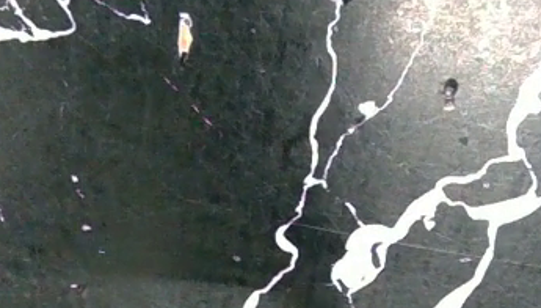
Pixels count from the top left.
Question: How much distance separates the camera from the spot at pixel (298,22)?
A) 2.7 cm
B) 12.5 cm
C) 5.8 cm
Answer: B

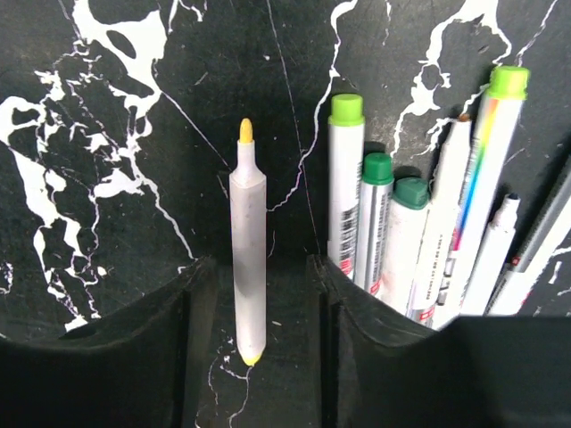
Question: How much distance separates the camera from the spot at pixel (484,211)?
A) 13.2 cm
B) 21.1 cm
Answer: A

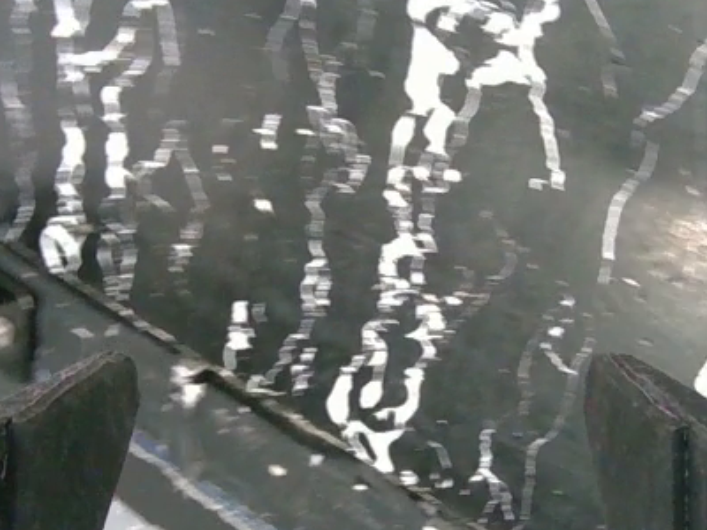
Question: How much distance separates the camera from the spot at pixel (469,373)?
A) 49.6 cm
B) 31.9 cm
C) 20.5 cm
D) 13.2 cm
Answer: B

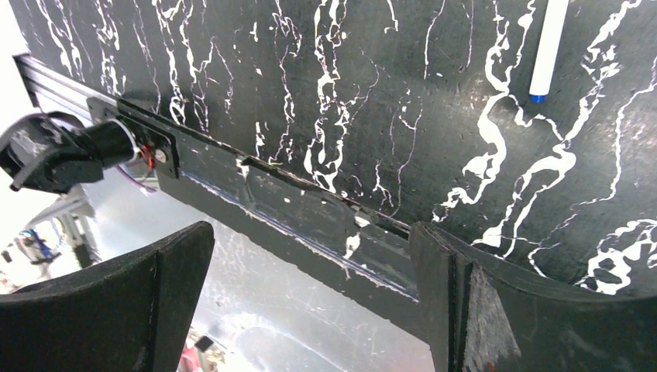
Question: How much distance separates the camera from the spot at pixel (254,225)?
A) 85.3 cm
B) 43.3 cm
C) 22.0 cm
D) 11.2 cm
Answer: B

